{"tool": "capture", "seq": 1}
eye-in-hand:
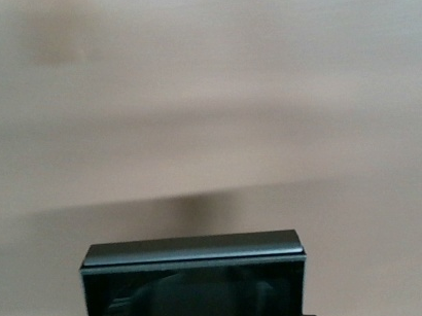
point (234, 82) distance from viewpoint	17.0 cm
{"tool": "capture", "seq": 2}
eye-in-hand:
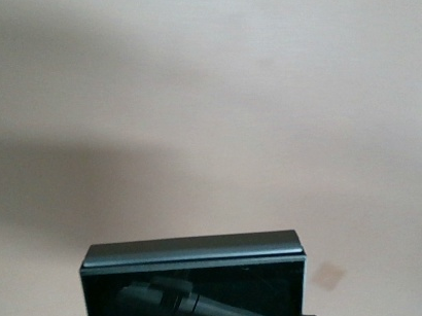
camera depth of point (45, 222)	27.7 cm
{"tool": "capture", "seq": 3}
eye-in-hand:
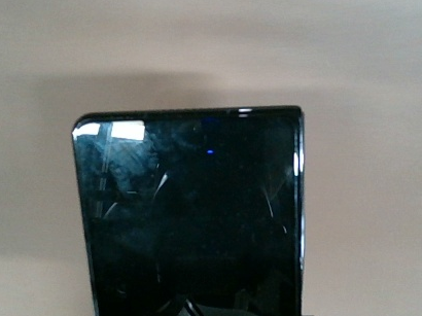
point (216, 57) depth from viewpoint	18.1 cm
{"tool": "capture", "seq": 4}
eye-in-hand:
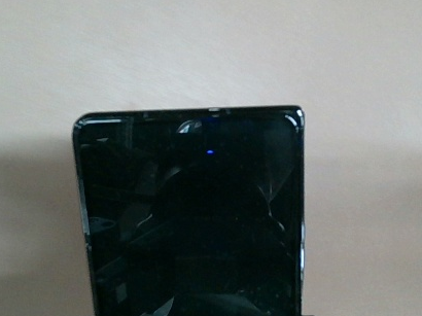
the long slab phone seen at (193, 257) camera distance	12.9 cm
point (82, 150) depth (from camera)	12.4 cm
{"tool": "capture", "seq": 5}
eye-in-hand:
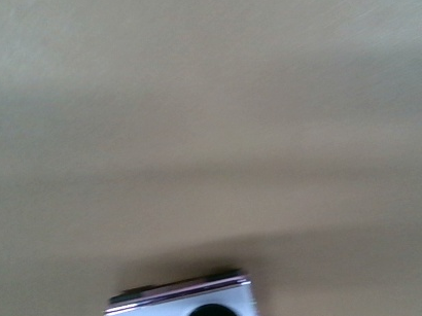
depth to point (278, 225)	20.0 cm
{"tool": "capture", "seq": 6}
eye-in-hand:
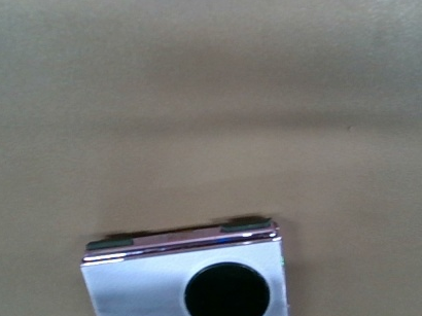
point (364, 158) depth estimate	14.5 cm
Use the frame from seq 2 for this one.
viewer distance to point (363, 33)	28.3 cm
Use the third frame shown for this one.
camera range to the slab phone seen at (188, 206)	12.8 cm
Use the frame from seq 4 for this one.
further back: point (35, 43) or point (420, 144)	point (420, 144)
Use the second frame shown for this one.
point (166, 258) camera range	12.7 cm
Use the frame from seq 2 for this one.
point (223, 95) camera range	27.6 cm
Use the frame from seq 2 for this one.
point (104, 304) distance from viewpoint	12.9 cm
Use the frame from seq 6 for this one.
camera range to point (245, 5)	12.9 cm
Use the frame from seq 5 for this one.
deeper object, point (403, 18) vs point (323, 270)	point (323, 270)
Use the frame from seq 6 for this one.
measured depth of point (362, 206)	15.1 cm
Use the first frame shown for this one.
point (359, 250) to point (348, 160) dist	5.5 cm
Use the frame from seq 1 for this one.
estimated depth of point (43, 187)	17.3 cm
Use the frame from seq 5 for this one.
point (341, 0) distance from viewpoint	17.5 cm
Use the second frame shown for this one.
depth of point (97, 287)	12.7 cm
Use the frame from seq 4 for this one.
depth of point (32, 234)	23.0 cm
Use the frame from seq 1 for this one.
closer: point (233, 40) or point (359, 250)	point (233, 40)
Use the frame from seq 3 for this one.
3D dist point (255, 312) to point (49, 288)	14.0 cm
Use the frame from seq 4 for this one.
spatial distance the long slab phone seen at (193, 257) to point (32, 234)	14.0 cm
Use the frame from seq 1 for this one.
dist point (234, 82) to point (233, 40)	1.7 cm
